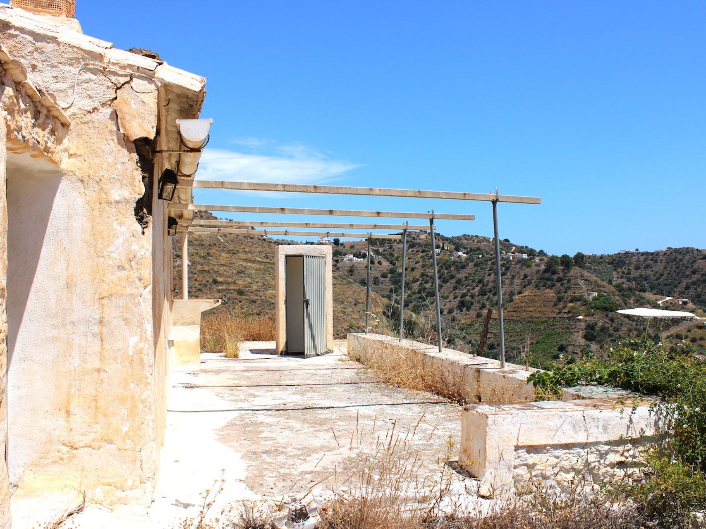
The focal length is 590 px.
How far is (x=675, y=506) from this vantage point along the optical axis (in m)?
3.97

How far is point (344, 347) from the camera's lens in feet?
44.9

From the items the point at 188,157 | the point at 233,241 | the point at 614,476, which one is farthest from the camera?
the point at 233,241

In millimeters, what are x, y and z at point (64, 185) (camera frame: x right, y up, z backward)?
(-1862, 509, -3821)

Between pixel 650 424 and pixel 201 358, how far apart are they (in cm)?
937

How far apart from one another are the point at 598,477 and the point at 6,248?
168 inches

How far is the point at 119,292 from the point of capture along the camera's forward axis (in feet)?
12.8

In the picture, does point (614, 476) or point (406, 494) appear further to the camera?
point (614, 476)

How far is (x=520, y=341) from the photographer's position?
17900mm

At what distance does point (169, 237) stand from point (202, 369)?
289cm

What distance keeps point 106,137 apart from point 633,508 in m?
4.30

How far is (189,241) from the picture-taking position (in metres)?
31.4

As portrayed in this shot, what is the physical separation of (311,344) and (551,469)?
27.1 feet

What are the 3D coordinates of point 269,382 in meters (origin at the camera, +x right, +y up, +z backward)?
(-1.30, -1.83, -9.19)

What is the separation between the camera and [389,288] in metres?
27.3

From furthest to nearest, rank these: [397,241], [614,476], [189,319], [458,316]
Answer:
[458,316]
[397,241]
[189,319]
[614,476]

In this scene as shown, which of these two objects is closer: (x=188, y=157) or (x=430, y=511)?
(x=430, y=511)

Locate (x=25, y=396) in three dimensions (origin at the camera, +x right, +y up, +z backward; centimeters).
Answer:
(-207, -83, -373)

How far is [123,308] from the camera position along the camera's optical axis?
3.89m

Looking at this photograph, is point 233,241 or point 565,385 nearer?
point 565,385

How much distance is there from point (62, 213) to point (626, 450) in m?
4.36

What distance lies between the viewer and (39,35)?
381 cm

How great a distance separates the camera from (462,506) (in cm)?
400
